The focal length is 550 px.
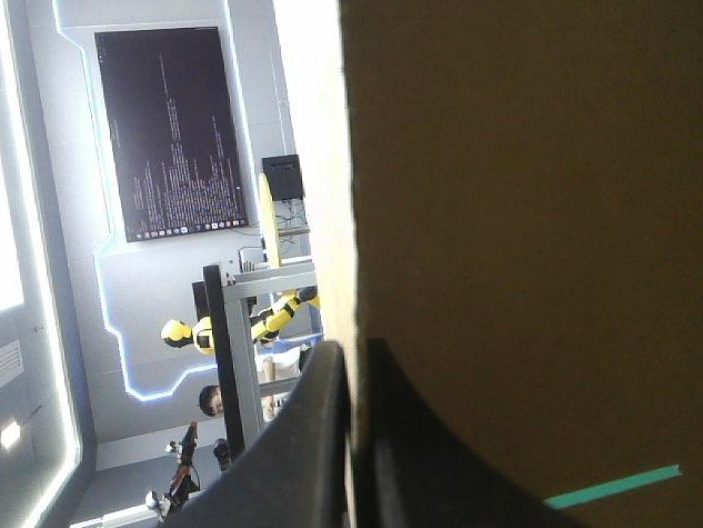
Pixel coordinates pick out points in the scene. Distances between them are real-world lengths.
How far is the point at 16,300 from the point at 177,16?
10.098ft

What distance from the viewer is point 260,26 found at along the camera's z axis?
555.6cm

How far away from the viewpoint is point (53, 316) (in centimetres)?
504.3

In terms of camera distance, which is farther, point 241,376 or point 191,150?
point 191,150

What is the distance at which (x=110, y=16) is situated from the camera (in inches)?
208.19

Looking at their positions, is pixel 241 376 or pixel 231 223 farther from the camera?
pixel 231 223

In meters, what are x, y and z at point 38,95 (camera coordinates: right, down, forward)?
(-2.997, -1.621, 5.216)

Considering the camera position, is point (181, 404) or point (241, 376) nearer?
point (241, 376)

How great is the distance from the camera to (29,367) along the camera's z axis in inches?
184.88

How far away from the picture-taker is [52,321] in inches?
198.60

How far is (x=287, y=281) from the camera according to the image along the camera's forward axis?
1.775 meters

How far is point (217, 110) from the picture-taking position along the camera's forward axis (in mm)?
5535

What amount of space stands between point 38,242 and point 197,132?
177.7 centimetres

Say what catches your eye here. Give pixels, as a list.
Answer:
- board [529,220]

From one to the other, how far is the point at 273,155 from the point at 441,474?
581.7 centimetres

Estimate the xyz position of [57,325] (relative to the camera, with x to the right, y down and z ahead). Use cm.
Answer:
(-267.7, 55.3, 505.8)

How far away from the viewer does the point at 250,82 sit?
5591mm

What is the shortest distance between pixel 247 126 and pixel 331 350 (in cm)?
580.0
